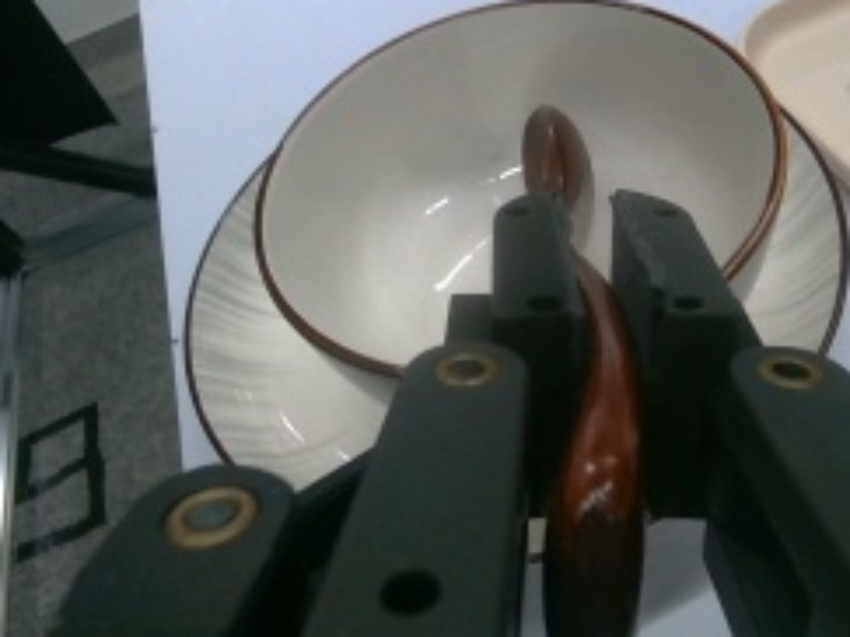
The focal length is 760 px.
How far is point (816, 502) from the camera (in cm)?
6.0
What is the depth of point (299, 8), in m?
0.371
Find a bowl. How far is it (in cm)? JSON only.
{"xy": [393, 176], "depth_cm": 21.4}
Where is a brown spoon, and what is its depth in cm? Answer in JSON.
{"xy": [592, 512], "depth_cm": 7.8}
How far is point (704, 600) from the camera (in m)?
0.173
